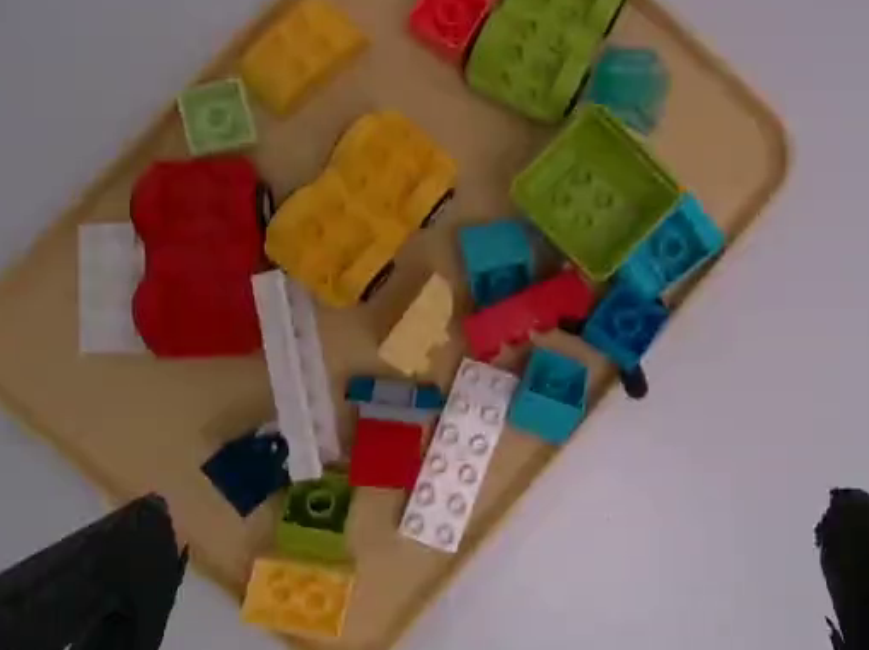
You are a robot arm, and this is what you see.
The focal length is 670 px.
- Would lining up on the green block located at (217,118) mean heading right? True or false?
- false
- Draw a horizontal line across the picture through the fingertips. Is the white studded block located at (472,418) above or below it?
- above
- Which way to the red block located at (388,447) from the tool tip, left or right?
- left
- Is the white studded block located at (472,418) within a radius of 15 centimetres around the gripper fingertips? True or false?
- false
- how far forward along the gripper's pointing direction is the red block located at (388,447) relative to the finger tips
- ~18.8 centimetres
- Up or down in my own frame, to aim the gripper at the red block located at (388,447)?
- down
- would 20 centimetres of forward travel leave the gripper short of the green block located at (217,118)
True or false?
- true
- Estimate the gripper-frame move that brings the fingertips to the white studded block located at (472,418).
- 1.5 centimetres to the left / 13.9 centimetres down / 20.9 centimetres forward
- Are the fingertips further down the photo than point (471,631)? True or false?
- false
